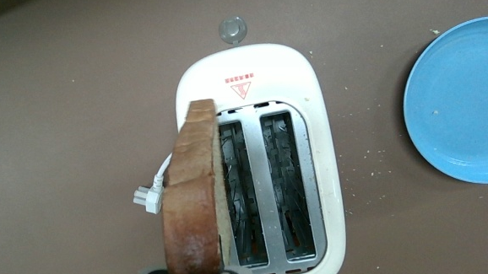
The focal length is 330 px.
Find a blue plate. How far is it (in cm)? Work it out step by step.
Pixel: (446, 101)
Opposite edges: (445, 32), (445, 173)
Span in pixels = 173 - 32 = 141 px
Real span ≈ 16.9 cm
Depth = focal length × real span / span in pixels = 330 × 16.9 / 141 = 39.6 cm
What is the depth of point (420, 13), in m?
0.404
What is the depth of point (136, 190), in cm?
45.1
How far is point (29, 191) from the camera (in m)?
0.464
